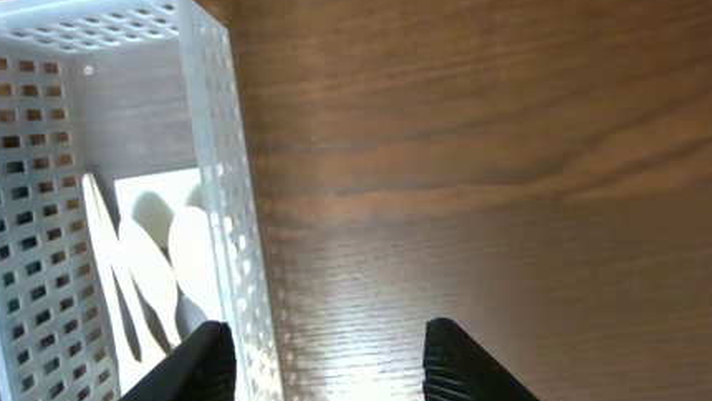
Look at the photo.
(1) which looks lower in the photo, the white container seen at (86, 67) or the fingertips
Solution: In the photo, the fingertips appear lower than the white container seen at (86, 67).
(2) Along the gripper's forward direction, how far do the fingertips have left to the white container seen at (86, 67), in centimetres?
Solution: Counting only the direction the gripper points, the white container seen at (86, 67) is ahead of the jaw tips by 24.5 cm.
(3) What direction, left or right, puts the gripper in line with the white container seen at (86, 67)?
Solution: The side of the gripper that the white container seen at (86, 67) is on is the left.
